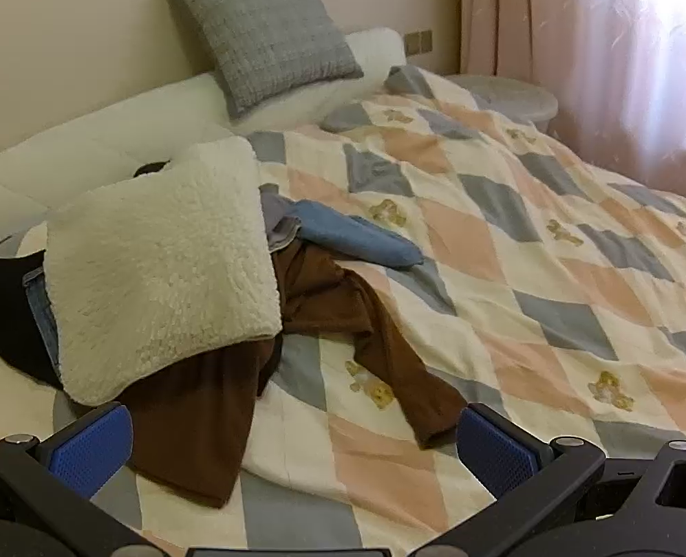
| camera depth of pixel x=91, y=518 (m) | 0.062 |
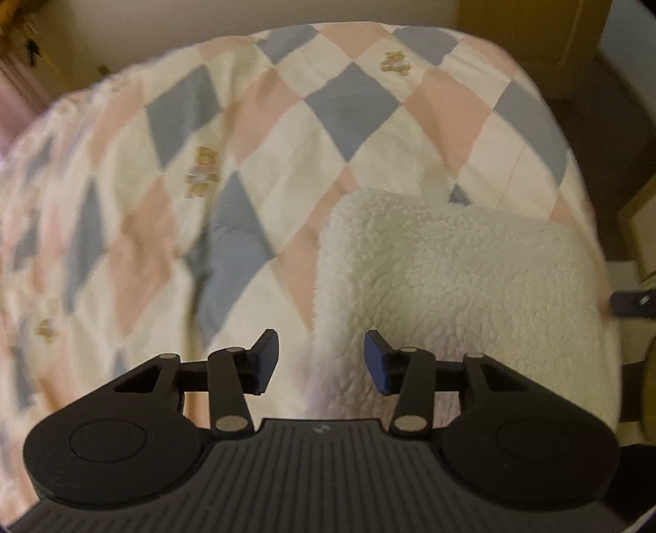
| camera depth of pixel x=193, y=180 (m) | 0.370 |
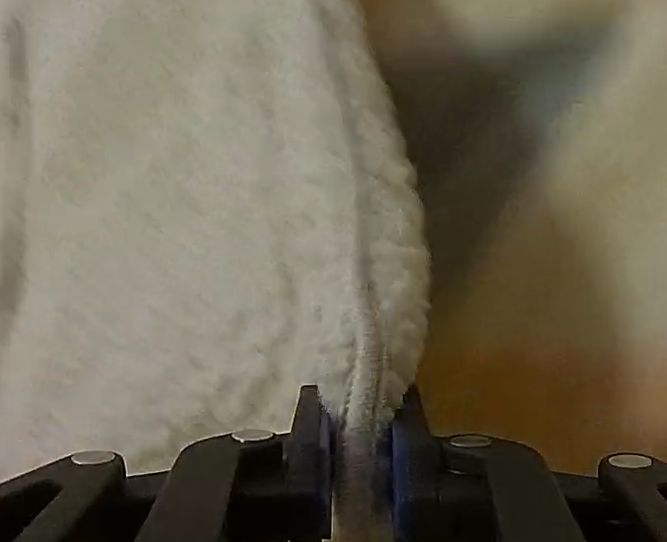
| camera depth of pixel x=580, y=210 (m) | 0.235 |
